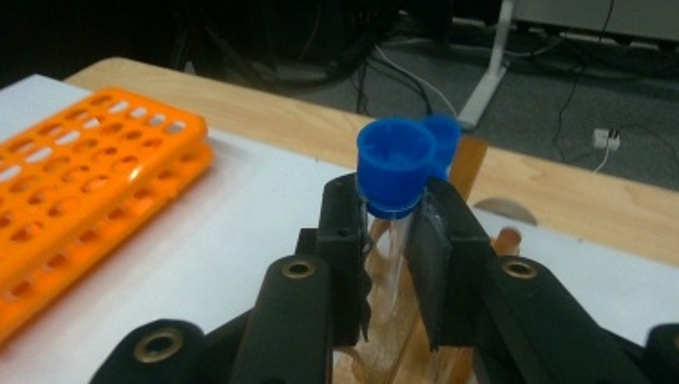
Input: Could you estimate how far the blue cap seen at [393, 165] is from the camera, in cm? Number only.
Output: 6.9
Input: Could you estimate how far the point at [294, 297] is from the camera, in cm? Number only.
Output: 5.7
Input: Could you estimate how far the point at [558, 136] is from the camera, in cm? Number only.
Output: 130.6
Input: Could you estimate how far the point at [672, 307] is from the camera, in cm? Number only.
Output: 21.8
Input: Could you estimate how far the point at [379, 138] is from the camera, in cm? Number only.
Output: 7.6
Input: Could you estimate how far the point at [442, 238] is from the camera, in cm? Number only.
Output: 6.9
